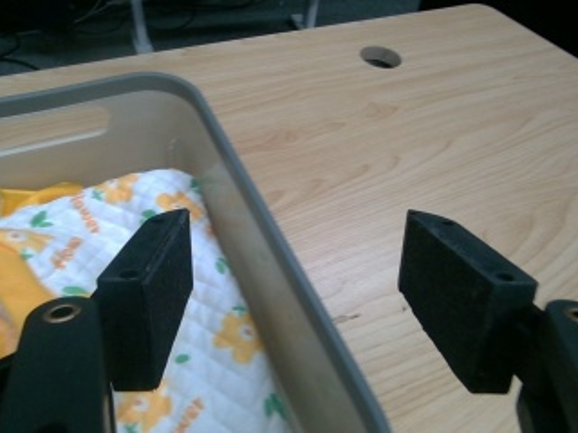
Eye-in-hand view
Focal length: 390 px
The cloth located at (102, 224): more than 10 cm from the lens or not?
Yes
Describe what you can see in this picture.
Two black gripper fingers straddle the edge of a plastic bin holding a white quilted cloth with orange flowers and some yellow fabric, on a light wood-look table.
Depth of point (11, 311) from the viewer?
Approx. 17.3 cm
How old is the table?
The photo can't show how old the table is.
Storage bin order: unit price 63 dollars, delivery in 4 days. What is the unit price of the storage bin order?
63 dollars
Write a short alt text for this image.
Black gripper fingers at the rim of a bin with flowery fabric inside, on a wooden-looking table.
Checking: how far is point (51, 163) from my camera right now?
Approx. 25.2 cm
